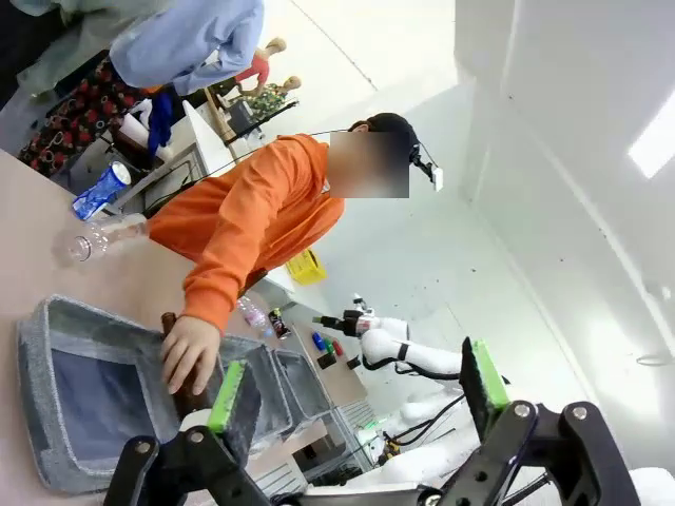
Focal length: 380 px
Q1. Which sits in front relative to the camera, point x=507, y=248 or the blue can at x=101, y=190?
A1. The blue can at x=101, y=190

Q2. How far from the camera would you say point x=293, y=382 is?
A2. 123 cm

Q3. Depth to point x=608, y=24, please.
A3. 106 cm

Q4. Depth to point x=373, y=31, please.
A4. 428 cm

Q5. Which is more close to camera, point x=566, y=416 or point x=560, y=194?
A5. Point x=566, y=416

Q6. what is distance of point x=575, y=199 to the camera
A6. 205 cm

